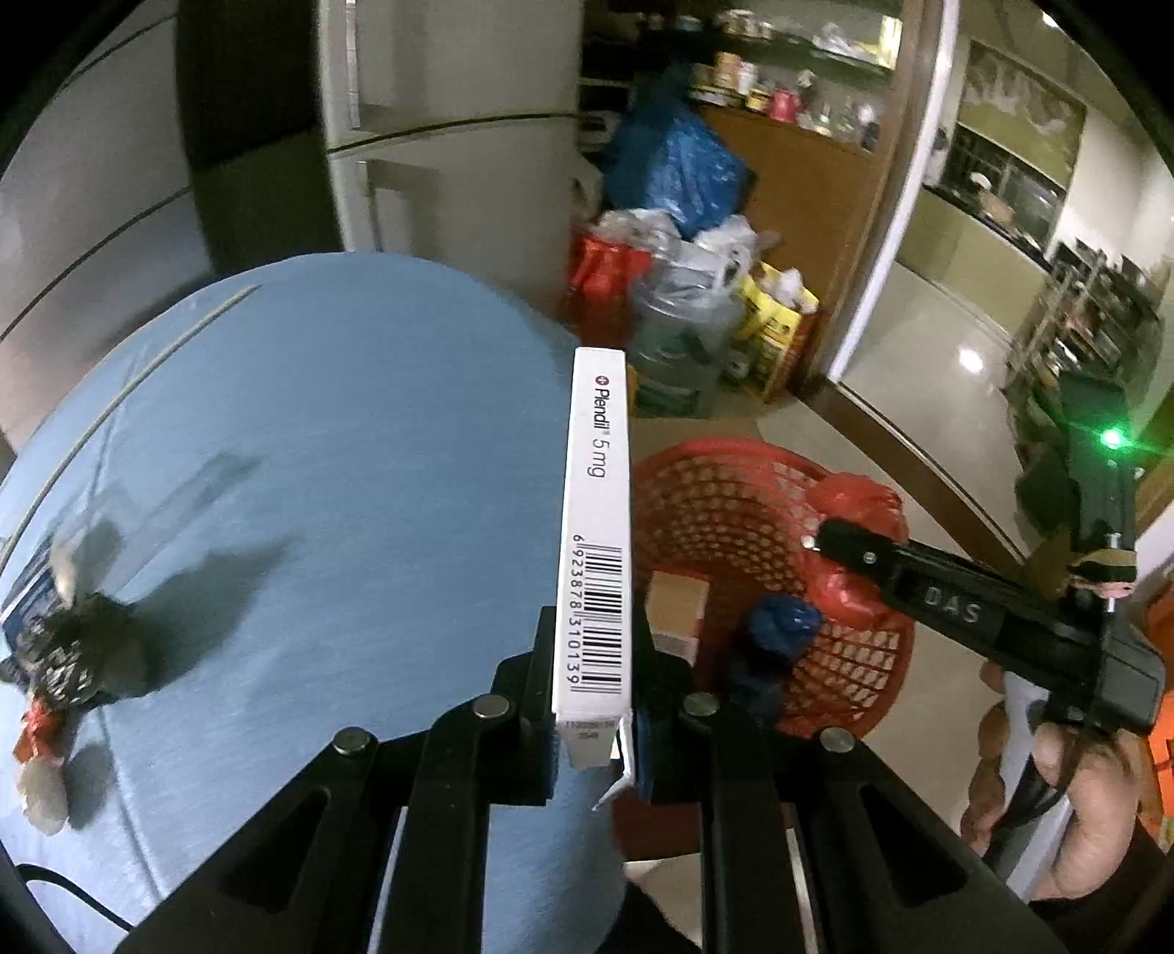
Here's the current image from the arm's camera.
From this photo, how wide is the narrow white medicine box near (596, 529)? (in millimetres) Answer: About 15 mm
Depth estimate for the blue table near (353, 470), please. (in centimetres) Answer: About 25 cm
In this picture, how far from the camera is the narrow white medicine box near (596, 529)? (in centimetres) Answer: About 10 cm
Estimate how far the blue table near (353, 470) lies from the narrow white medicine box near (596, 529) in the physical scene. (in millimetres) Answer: About 209 mm
